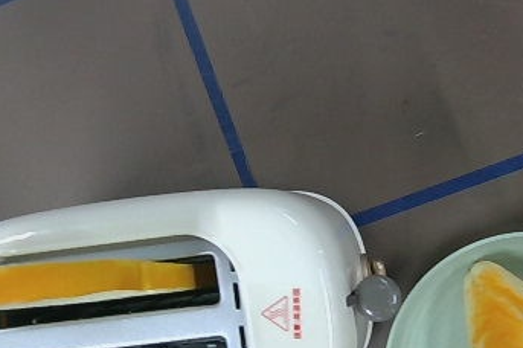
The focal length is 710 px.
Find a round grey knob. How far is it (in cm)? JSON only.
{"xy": [377, 298], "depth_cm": 36.8}
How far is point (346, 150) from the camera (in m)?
0.505
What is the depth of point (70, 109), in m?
0.516
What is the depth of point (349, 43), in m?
0.496
